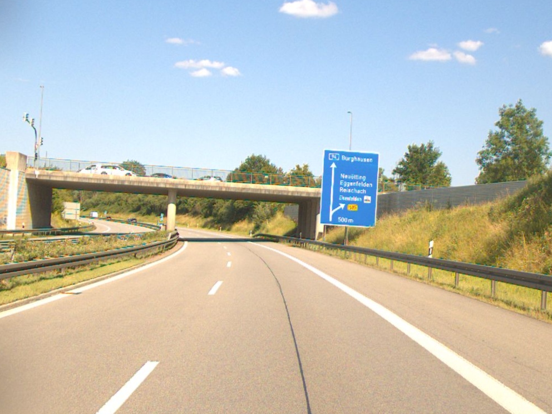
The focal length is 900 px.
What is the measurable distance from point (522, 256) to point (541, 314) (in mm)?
15012

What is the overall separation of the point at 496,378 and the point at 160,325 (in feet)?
22.6

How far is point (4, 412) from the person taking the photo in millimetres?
7839

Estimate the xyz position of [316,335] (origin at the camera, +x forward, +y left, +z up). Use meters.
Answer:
(13.31, -0.61, -1.83)

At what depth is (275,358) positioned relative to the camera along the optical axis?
10.9 m

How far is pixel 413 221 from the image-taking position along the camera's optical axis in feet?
203

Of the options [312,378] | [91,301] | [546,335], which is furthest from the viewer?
[91,301]

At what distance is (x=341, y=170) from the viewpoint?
7575 centimetres

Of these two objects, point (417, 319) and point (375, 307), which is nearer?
point (417, 319)

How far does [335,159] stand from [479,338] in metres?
63.1

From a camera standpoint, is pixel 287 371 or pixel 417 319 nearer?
pixel 287 371

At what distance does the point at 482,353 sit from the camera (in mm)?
11333

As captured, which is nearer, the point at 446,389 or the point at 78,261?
the point at 446,389

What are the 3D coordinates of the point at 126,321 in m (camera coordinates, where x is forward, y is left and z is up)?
(15.64, 2.60, -1.90)

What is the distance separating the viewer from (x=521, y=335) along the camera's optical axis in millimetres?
13309

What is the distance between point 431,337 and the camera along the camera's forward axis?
1308cm

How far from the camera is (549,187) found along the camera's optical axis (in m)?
39.1

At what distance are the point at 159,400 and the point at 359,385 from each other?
6.64 feet

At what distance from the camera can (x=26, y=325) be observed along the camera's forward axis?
14.9 metres

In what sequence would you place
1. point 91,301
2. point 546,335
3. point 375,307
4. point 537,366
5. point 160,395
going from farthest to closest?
point 91,301, point 375,307, point 546,335, point 537,366, point 160,395

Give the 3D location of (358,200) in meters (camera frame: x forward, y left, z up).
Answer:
(75.78, -7.01, 0.50)

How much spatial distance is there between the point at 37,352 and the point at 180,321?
4091 mm

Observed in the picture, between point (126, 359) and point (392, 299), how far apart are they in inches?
410
